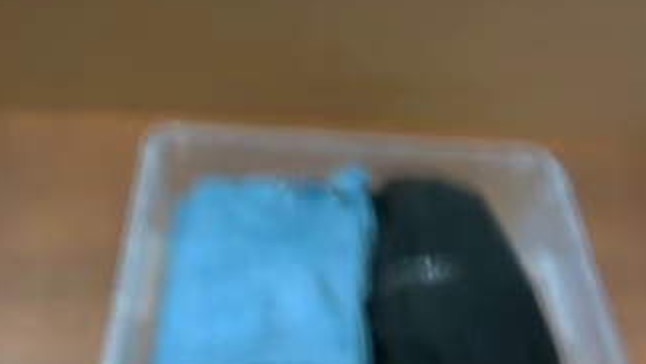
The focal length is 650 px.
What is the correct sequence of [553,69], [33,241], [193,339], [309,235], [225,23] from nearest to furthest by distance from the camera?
[193,339]
[309,235]
[33,241]
[225,23]
[553,69]

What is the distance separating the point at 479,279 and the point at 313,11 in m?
0.349

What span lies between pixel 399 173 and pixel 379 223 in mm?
94

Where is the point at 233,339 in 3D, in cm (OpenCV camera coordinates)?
(-6.5, 11.4, 46.0)

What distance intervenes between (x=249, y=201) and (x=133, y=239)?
3.98 inches

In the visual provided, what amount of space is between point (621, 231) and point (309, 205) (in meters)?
0.391

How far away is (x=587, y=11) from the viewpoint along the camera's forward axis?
733mm

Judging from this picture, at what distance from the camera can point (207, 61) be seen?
74.9 centimetres

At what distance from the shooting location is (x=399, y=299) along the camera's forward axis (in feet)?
1.663

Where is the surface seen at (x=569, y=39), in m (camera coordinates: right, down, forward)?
(0.273, -0.158, 0.760)

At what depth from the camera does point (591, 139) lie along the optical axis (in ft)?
2.689

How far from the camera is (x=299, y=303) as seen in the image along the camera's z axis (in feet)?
1.561

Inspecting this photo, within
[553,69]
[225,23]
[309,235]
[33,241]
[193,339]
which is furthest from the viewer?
[553,69]

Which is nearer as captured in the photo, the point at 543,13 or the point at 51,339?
the point at 51,339

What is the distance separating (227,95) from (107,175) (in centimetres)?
17.8

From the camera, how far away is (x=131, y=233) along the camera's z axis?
1.654 feet

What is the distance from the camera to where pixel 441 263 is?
1.712ft

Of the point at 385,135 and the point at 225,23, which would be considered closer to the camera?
the point at 225,23

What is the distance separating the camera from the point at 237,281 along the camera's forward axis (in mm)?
492

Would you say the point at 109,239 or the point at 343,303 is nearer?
the point at 343,303

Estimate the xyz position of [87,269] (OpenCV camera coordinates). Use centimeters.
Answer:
(-23.5, 8.6, 62.8)

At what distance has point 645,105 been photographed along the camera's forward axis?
33.32 inches

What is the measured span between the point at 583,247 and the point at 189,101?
47.8cm
